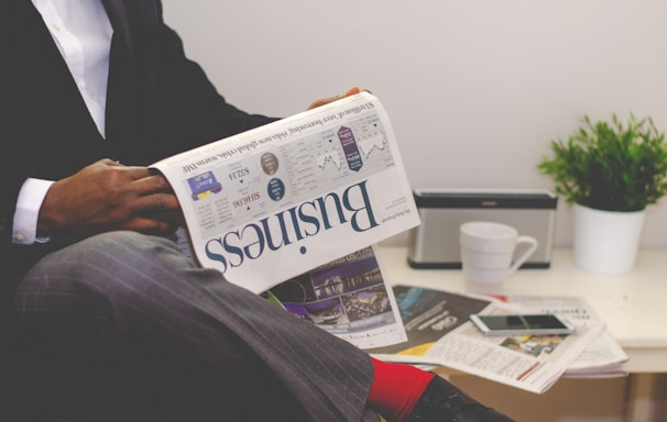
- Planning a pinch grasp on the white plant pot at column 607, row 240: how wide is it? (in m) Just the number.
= 0.12
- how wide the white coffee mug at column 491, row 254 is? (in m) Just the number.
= 0.13
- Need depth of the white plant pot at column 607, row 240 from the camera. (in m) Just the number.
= 2.06
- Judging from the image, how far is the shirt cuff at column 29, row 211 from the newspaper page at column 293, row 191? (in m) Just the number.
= 0.38
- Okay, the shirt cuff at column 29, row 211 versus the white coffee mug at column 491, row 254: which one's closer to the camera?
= shirt cuff
